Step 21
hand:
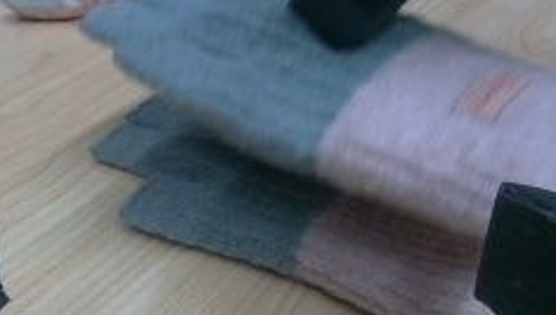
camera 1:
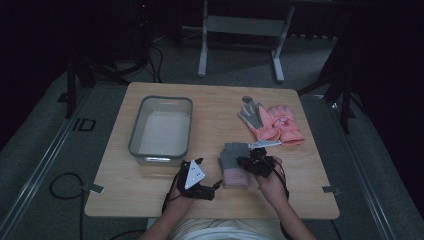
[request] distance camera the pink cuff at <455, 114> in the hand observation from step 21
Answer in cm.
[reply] 15.3
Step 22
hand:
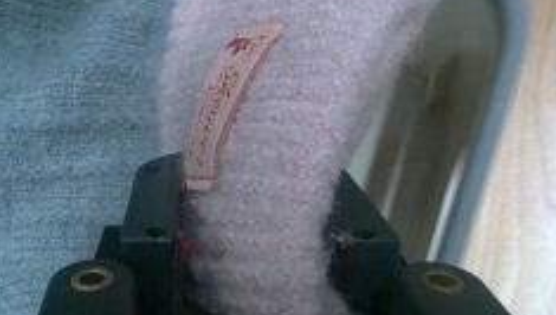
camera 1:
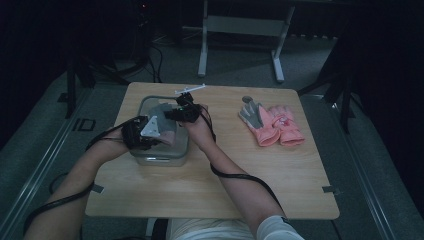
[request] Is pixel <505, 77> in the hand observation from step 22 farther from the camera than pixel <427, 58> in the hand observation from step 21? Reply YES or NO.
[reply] NO
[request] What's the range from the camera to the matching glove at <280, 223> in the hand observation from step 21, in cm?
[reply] 17.6
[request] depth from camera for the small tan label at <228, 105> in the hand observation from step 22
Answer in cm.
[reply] 9.5
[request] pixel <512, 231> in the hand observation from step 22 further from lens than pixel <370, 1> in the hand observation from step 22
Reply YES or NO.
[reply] YES
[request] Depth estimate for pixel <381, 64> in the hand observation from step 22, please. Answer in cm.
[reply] 9.8
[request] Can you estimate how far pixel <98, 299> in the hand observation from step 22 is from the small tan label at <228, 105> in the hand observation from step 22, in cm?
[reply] 4.5
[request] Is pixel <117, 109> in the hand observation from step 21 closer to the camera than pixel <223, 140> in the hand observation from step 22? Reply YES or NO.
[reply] NO
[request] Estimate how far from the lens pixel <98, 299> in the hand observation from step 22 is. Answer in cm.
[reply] 6.3
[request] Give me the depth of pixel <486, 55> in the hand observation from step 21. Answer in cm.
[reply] 16.9
